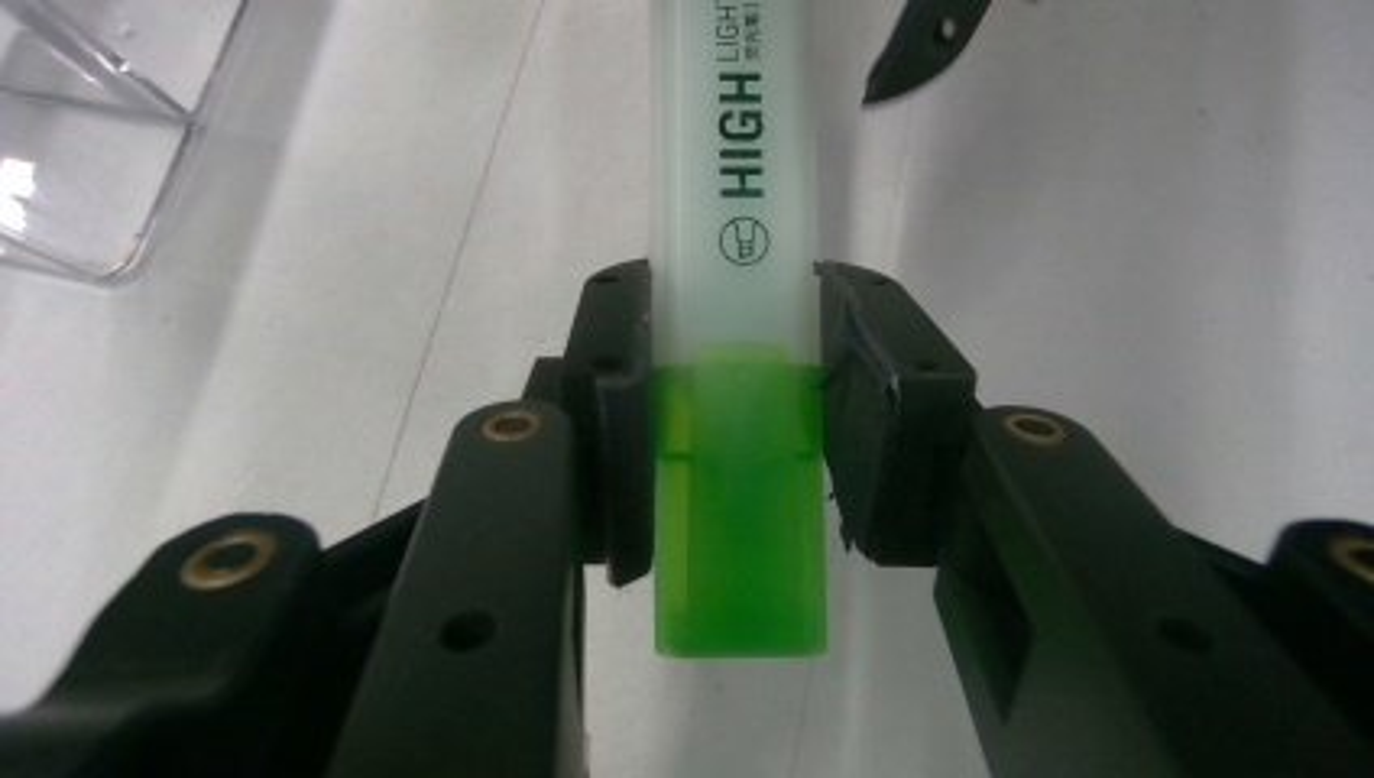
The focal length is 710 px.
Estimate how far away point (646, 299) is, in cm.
9.7
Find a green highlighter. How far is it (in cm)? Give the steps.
Pixel: (737, 348)
Endpoints: (654, 329), (813, 328)
Span in the image = sqrt((813 - 654)^2 + (329 - 328)^2) = 159 px
Real span: about 2.1 cm
Distance = focal length * real span / span in the image = 710 * 2.1 / 159 = 9.4 cm
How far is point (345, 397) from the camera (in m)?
0.151
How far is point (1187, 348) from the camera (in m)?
0.141
